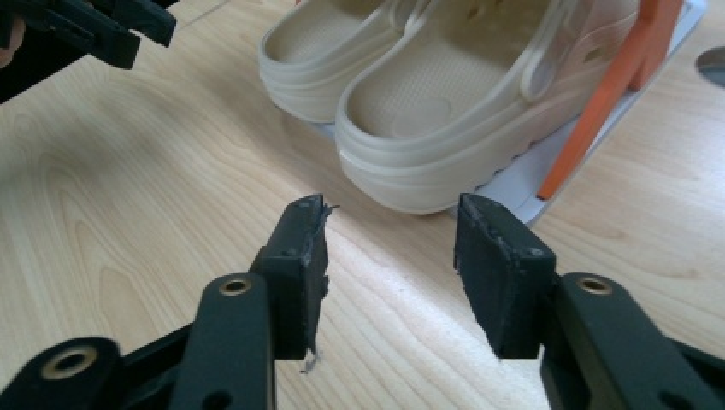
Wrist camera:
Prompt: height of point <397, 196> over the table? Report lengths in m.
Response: 0.035

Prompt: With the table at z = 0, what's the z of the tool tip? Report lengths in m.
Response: 0.099

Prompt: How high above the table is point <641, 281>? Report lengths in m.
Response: 0.000

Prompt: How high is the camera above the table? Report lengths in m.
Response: 0.195

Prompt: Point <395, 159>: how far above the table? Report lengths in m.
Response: 0.058

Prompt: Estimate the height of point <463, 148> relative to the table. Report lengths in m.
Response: 0.054

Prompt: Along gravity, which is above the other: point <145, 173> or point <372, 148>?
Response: point <372, 148>

